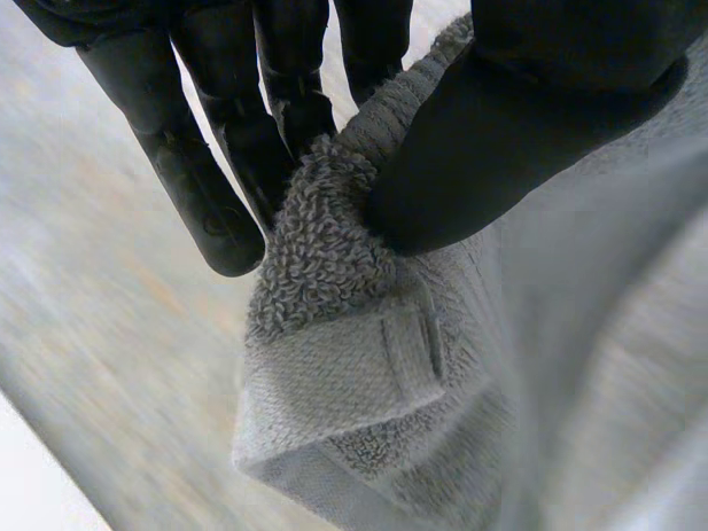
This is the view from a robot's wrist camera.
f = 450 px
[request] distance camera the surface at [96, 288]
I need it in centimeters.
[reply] Estimated at 58.2 cm.
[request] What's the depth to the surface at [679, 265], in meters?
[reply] I'd say 0.568 m.
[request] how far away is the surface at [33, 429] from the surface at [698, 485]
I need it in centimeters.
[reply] It's about 76.2 cm.
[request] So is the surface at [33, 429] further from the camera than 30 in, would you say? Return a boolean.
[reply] false
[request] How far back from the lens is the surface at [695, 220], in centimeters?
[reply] It's 57.9 cm away.
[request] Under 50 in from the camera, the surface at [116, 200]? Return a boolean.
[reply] true
